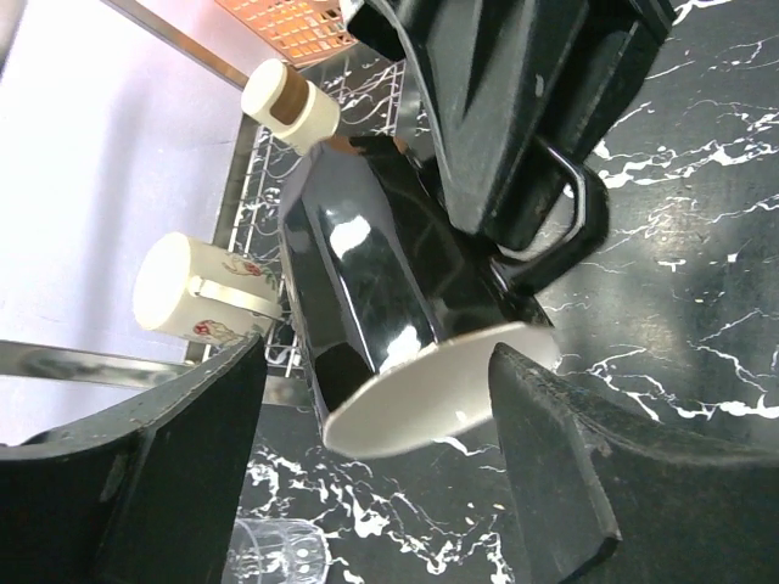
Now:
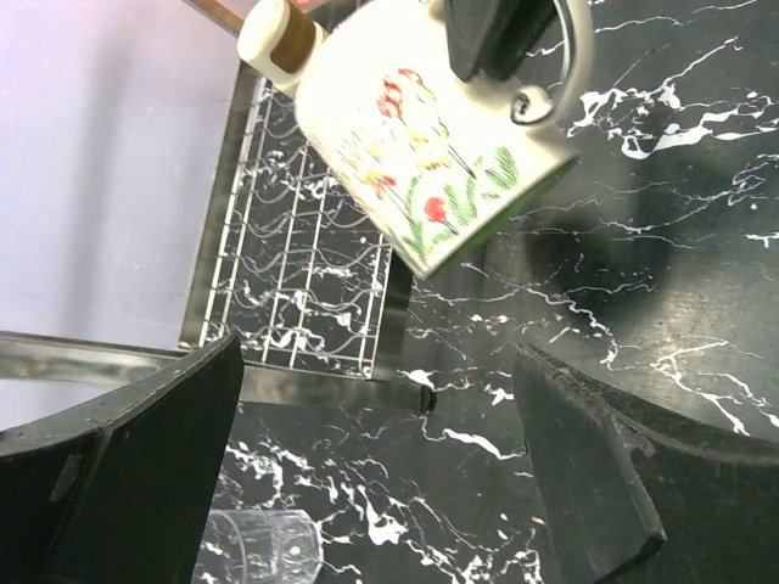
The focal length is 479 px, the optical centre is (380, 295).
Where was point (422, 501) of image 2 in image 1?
[402, 496]
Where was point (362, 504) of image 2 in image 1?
[349, 502]
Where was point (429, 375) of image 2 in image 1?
hidden
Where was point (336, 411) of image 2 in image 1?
hidden
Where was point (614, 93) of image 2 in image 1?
hidden
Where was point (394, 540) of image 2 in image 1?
[378, 532]
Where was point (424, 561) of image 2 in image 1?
[403, 549]
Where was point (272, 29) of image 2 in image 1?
[271, 90]
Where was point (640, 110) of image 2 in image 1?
hidden
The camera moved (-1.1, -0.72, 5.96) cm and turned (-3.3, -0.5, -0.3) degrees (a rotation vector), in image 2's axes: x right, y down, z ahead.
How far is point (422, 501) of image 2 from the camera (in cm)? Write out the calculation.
In image 1: (402, 496)
Lens distortion: small
Without the rotation = (402, 496) rotated by (3.3, 0.5, 0.3) degrees = (405, 464)
Disparity in y = 464 − 501 = -37 px
Pixels from centre = 464 − 295 = 169 px
Depth = (focal length × move down − pixels from centre × move ahead) / disparity = (479 × (-0.72) − 169 × 5.96) / (-37) = (-344.88 − 1007.24) / (-37) = -1352.12 / (-37) = 36.5 cm
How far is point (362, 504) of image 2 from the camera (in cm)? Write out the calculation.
In image 1: (349, 502)
Lens distortion: small
Without the rotation = (349, 502) rotated by (3.3, 0.5, 0.3) degrees = (353, 470)
Disparity in y = 470 − 504 = -34 px
Pixels from centre = 470 − 295 = 175 px
Depth = (focal length × move down − pixels from centre × move ahead) / disparity = (479 × (-0.72) − 175 × 5.96) / (-34) = (-344.88 − 1043) / (-34) = -1387.88 / (-34) = 40.8 cm
